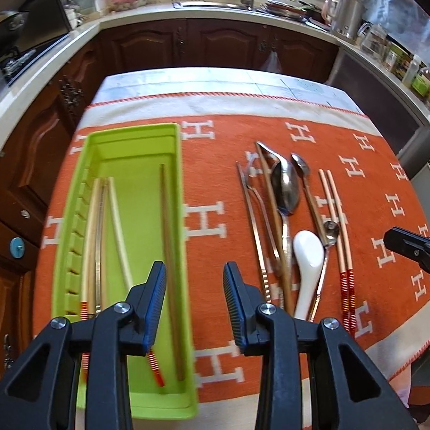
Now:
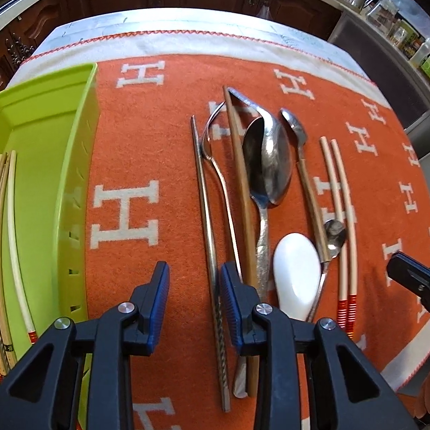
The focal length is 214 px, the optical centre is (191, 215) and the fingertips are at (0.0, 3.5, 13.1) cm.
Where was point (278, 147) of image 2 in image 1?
[291, 179]
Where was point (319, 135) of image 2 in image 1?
[318, 168]
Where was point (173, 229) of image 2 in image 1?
[234, 229]
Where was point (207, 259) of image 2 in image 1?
[256, 245]
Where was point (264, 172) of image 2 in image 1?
[283, 195]
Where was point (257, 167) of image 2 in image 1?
[279, 192]
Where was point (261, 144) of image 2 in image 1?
[280, 178]
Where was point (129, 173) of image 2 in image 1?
[203, 196]
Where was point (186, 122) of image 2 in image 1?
[234, 165]
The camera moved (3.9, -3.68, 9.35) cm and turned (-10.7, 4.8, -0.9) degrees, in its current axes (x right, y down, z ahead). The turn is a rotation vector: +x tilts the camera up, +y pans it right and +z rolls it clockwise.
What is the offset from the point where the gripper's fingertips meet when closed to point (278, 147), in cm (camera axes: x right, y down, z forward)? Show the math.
In image 1: (291, 179)
Lens distortion: too large to triangulate
Depth ≈ 13.8 cm
Right of the camera ≈ 6.2 cm
Down from the camera ≈ -4.8 cm
From the fingertips = (right, down, depth) − fingertips = (6.2, -4.8, 13.8) − (0.0, 3.5, 13.1) = (6.2, -8.3, 0.7) cm
Would closing now pinch that exact spot? no
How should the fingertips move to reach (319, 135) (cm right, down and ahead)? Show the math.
In image 1: (318, 168)
Lens distortion: too large to triangulate
Depth ≈ 17.8 cm
Right of the camera ≈ 13.0 cm
Down from the camera ≈ -8.0 cm
From the fingertips = (right, down, depth) − fingertips = (13.0, -8.0, 17.8) − (0.0, 3.5, 13.1) = (13.0, -11.5, 4.7) cm
Would closing now pinch that exact spot? no
